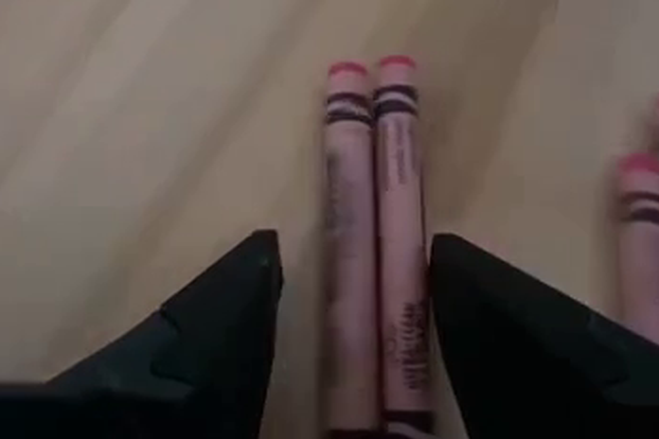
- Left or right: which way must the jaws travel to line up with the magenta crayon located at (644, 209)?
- right
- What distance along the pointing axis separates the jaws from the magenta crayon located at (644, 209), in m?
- roughly 0.013 m
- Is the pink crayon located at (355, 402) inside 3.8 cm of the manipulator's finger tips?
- yes
